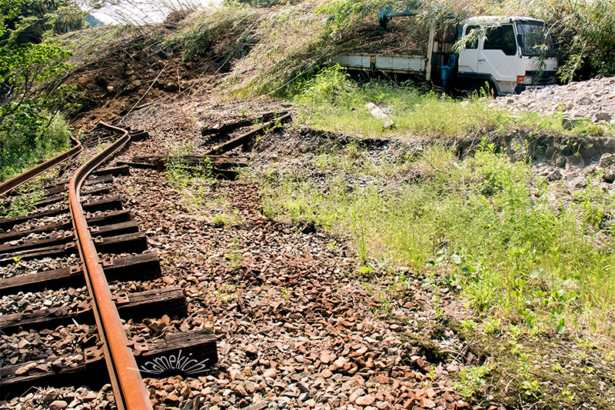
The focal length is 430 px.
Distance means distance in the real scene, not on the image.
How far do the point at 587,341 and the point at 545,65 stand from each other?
11.4 m

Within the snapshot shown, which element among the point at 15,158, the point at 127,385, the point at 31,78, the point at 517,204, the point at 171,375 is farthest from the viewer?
the point at 31,78

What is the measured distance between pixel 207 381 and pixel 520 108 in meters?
8.56

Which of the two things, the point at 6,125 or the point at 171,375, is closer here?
the point at 171,375

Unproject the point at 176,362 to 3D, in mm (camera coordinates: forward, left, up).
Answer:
(2859, 862, -1037)

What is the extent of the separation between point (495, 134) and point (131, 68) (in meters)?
18.4

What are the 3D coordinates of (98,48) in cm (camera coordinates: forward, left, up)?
(2214, 1067, 799)

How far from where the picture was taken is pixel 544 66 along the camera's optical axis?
12.4 meters

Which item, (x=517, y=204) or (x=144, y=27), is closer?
(x=517, y=204)

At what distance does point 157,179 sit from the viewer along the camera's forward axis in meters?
7.83

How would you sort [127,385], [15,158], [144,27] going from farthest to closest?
[144,27] > [15,158] > [127,385]

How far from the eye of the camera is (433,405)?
8.95 ft

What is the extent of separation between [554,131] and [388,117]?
371 cm

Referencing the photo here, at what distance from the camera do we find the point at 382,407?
266 cm

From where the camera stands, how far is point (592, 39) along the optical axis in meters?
12.8

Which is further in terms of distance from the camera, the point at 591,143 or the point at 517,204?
the point at 591,143

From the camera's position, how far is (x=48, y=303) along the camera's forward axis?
354 cm

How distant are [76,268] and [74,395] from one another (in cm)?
171

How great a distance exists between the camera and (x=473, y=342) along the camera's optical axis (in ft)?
11.1

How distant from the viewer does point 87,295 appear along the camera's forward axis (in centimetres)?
364

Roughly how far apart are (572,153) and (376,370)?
19.3 ft

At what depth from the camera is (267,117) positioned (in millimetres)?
11594

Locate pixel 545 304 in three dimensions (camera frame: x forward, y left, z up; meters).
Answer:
(3.91, -2.14, -0.89)
